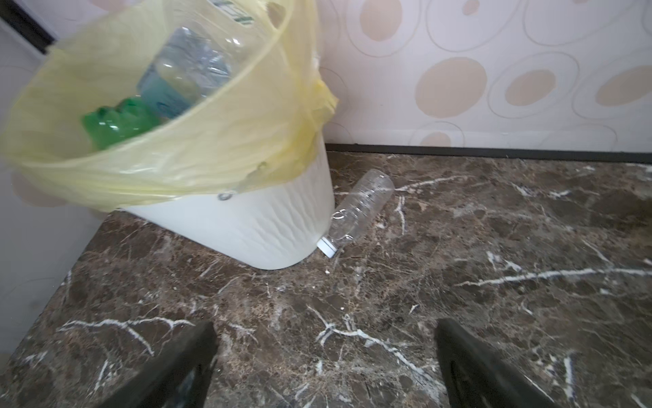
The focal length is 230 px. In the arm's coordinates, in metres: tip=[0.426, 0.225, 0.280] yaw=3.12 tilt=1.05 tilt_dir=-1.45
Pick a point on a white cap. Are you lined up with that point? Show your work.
White cap: at (327, 247)
Going straight down, the gripper lands at: (367, 348)
Error right in the image ≈ -0.049 m
Error up in the image ≈ 0.130 m
Image right, in the arm's axes = (cos(yaw), sin(yaw)) = (cos(3.12), sin(3.12)) = (-1.000, 0.022)
Image up, in the arm's axes = (-sin(yaw), cos(yaw)) = (-0.022, -1.000)
Move = error right × image right + error up × image up = -0.049 × (-1.000, 0.022) + 0.130 × (-0.022, -1.000) = (0.046, -0.131) m
New position = tip + move = (0.426, 0.225) + (0.046, -0.131) = (0.472, 0.094) m
Length of the move = √(0.046² + (-0.131)²) = 0.139 m
Lined up (within 0.02 m)? 0.139 ≥ 0.02, so no
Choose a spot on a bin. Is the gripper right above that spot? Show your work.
Bin: at (247, 233)
Going straight down, the gripper lands at: (367, 348)
Error right in the image ≈ -0.112 m
Error up in the image ≈ 0.102 m
Image right, in the arm's axes = (cos(yaw), sin(yaw)) = (cos(3.12), sin(3.12)) = (-1.000, 0.022)
Image up, in the arm's axes = (-sin(yaw), cos(yaw)) = (-0.022, -1.000)
Move = error right × image right + error up × image up = -0.112 × (-1.000, 0.022) + 0.102 × (-0.022, -1.000) = (0.110, -0.104) m
New position = tip + move = (0.426, 0.225) + (0.110, -0.104) = (0.536, 0.121) m
Length of the move = √(0.110² + (-0.104)²) = 0.151 m
Lined up (within 0.02 m)? 0.151 ≥ 0.02, so no
